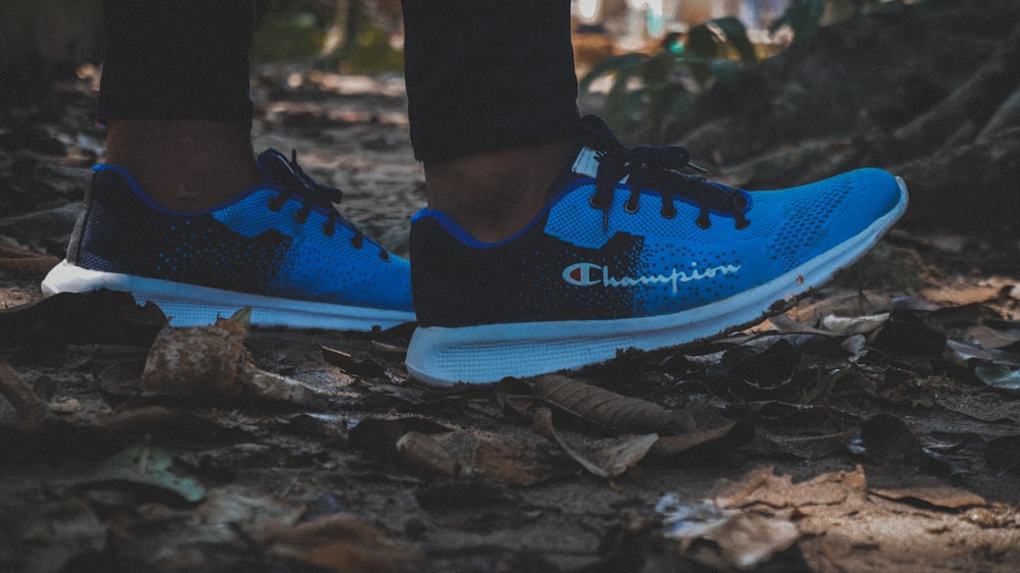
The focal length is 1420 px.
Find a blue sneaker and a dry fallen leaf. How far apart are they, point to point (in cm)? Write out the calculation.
Blue sneaker: pixel (631, 263), depth ≈ 81.5 cm
Dry fallen leaf: pixel (218, 366), depth ≈ 72.5 cm
Offset in the image plane ≈ 22.6 cm
Depth offset = 81.5 - 72.5 = 9.0 cm
Total distance = √(offset in the image plane² + depth offset²) = √(22.6² + 9.0²) = 24.3 cm
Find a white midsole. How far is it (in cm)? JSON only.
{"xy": [222, 301], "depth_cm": 89.0}
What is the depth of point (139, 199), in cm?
86.2
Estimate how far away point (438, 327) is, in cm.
81.1
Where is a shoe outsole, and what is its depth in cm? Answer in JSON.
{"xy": [618, 336], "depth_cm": 81.6}
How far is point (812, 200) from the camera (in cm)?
83.6
